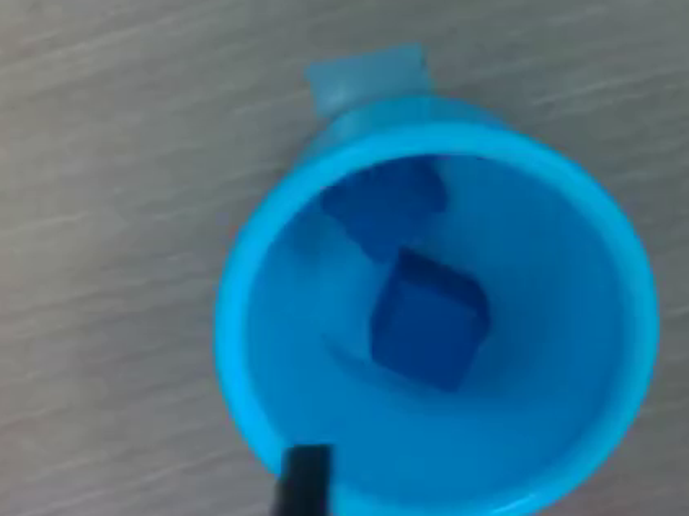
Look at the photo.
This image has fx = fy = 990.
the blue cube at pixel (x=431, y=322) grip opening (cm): 3.0
